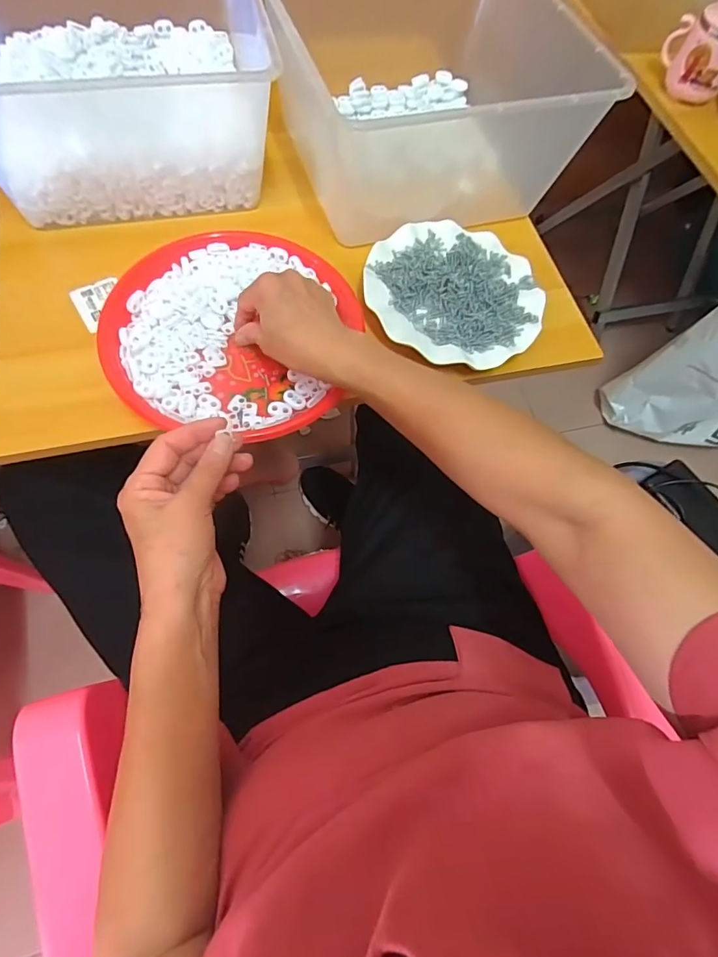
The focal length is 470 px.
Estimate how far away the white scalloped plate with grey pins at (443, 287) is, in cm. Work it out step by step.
Opposite edges: (363, 292), (545, 292)
Actual size ≈ 19.1 cm
Size in the image = 545 - 363 = 182 px
Depth = focal length × actual size / size in the image = 470 × 19.1 / 182 = 49.3 cm
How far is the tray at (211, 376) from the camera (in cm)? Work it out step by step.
Opposite edges: (97, 328), (365, 328)
Actual size ≈ 25.8 cm
Size in the image = 365 - 97 = 268 px
Depth = focal length × actual size / size in the image = 470 × 25.8 / 268 = 45.2 cm
